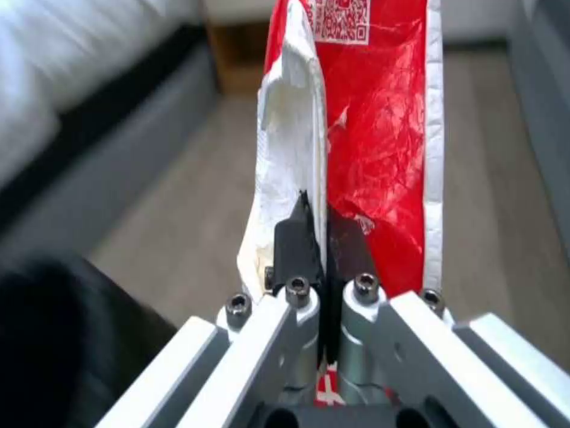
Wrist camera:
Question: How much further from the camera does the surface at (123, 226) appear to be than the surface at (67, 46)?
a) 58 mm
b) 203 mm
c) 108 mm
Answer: b)

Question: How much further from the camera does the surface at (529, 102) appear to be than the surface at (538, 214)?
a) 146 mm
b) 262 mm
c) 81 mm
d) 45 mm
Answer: a)

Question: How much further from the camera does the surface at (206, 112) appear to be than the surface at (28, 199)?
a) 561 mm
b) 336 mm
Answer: a)

